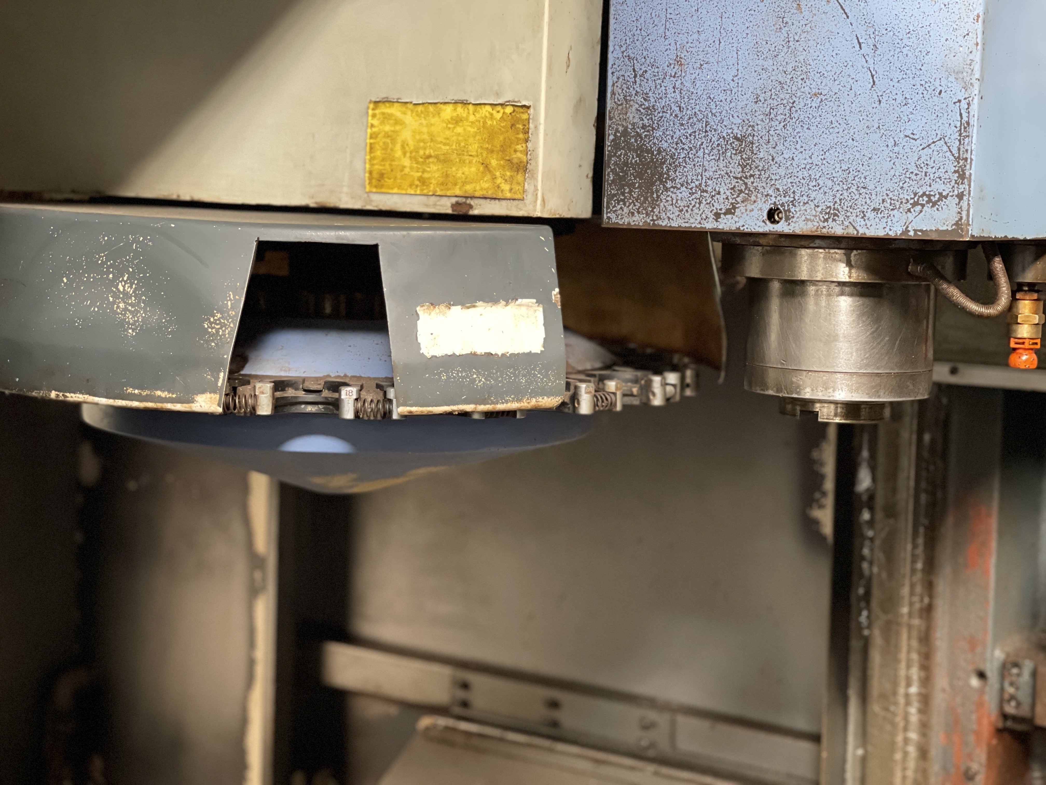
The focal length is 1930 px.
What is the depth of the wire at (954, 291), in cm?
149.0
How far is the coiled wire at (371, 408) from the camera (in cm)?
150.0
